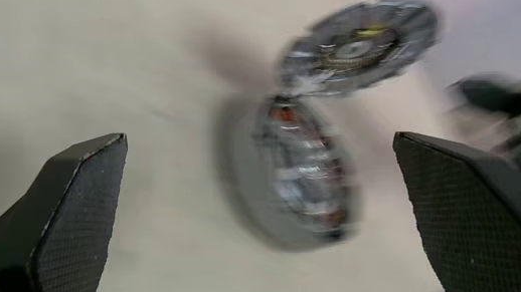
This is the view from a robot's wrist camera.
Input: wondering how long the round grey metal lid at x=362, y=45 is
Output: I'd guess 8.9 cm.
